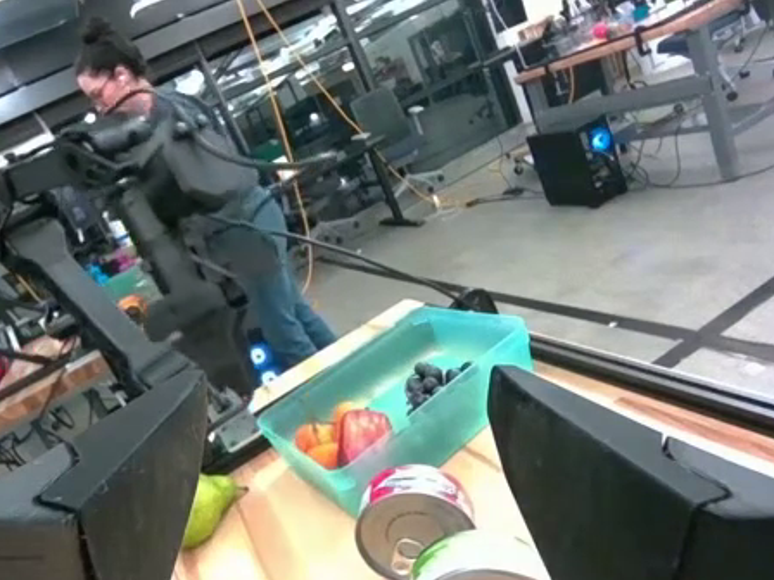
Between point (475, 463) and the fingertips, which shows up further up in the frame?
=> The fingertips are further up in the frame.
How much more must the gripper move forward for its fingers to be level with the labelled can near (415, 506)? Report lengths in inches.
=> Something like 8.3 in.
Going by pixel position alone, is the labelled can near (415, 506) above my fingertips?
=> No.
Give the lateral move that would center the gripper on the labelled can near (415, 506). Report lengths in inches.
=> It's 2.5 in right.
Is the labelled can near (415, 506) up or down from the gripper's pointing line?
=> The gripper should go down.
